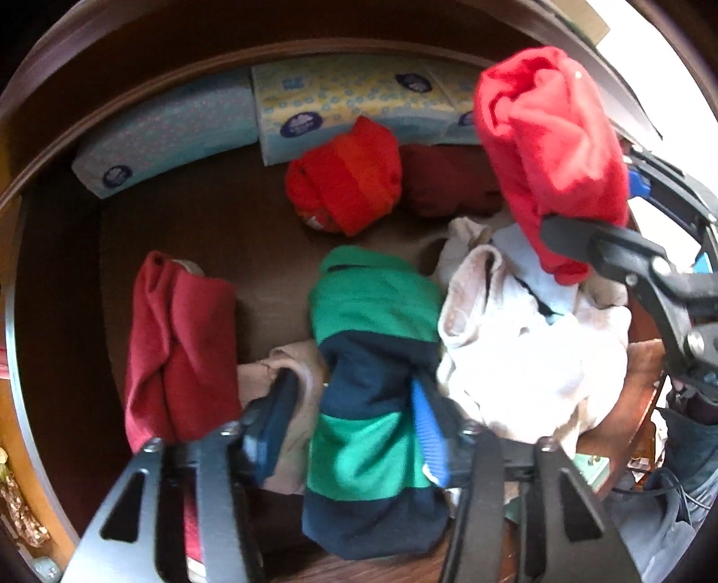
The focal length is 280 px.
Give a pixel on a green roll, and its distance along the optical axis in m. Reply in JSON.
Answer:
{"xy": [372, 403], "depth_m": 0.108}

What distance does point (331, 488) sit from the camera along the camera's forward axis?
0.333 ft

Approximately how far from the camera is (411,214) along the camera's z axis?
225 millimetres

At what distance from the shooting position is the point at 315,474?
0.104 m

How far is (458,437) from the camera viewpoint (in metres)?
0.073

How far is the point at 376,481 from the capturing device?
3.95 inches

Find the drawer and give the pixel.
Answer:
(59, 268)

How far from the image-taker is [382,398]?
0.357 ft

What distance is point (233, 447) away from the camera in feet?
0.221
